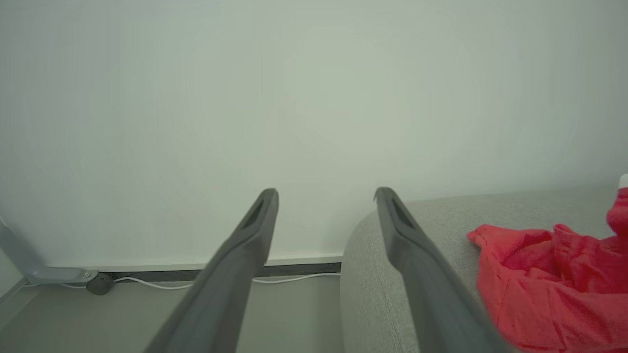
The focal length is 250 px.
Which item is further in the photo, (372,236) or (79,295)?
(79,295)

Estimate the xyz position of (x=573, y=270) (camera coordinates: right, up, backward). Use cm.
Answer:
(19.0, -6.9, -17.3)

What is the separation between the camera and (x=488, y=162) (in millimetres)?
502

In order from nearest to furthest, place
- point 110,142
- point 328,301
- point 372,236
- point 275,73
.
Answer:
point 372,236 → point 275,73 → point 110,142 → point 328,301

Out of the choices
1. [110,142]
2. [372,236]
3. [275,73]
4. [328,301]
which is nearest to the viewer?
[372,236]

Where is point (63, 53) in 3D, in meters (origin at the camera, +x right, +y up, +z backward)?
(-0.426, 0.209, -0.410)

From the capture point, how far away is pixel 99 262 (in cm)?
63.3

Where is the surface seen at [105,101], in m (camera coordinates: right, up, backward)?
(-0.378, 0.137, -0.450)

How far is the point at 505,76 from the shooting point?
1.361ft

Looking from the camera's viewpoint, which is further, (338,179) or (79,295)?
(79,295)

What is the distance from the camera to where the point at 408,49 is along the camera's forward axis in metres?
0.40

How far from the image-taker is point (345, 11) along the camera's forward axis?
374 mm

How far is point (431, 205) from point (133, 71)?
0.53 m

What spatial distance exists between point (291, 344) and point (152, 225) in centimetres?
40.7

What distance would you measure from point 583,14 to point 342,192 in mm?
497

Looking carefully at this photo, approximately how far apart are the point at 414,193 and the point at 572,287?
37.5 cm

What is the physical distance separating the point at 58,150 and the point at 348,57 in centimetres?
59.6

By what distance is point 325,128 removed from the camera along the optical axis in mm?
471

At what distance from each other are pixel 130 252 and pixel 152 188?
0.694 ft

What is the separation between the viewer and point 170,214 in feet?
1.86

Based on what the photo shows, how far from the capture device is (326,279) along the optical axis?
2.054 feet

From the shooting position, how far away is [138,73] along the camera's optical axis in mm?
427

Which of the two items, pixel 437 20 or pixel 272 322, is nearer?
pixel 437 20
